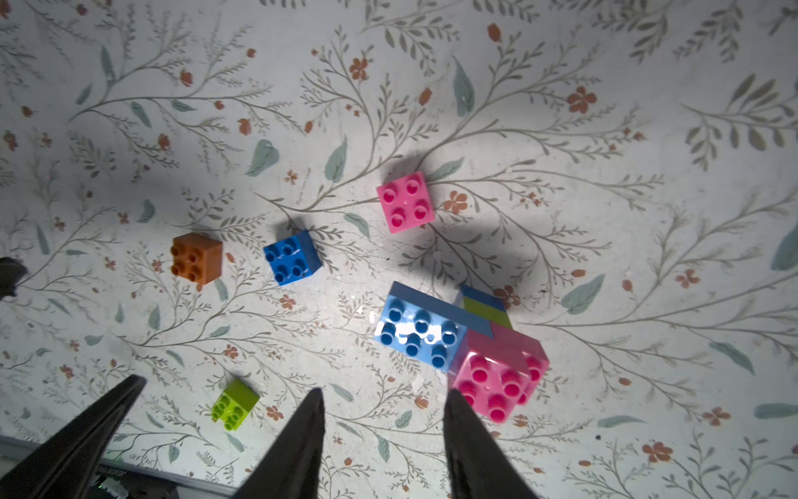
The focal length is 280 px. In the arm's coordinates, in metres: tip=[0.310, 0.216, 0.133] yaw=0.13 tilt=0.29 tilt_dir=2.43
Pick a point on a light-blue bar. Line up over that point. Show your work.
Light-blue bar: at (417, 333)
Where the gripper would land: (413, 308)
Offset right in the image ≈ 0.002 m
Offset up in the image ≈ -0.014 m
Image right, in the arm's axes = (cos(yaw), sin(yaw)) = (cos(0.13), sin(0.13)) = (0.992, 0.130)
Image up, in the arm's axes = (-sin(yaw), cos(yaw)) = (-0.130, 0.992)
Move = offset right × image right + offset up × image up = 0.002 × (0.992, 0.130) + (-0.014) × (-0.130, 0.992) = (0.004, -0.014) m
Target = tip + move = (0.310, 0.216) + (0.004, -0.014) = (0.314, 0.202) m
Distance to move = √(0.004² + (-0.014)²) = 0.015 m
Lined up before the move (within 0.02 m)? 0.015 < 0.02, so yes
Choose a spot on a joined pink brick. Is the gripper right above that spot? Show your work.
Joined pink brick: at (497, 379)
Where the gripper would land: (413, 308)
Offset right in the image ≈ 0.045 m
Offset up in the image ≈ -0.023 m
Image right, in the arm's axes = (cos(yaw), sin(yaw)) = (cos(0.13), sin(0.13)) = (0.992, 0.130)
Image up, in the arm's axes = (-sin(yaw), cos(yaw)) = (-0.130, 0.992)
Move = offset right × image right + offset up × image up = 0.045 × (0.992, 0.130) + (-0.023) × (-0.130, 0.992) = (0.048, -0.017) m
Target = tip + move = (0.310, 0.216) + (0.048, -0.017) = (0.358, 0.199) m
Distance to move = √(0.048² + (-0.017)²) = 0.051 m
Lined up (within 0.02 m)? 0.051 ≥ 0.02, so no
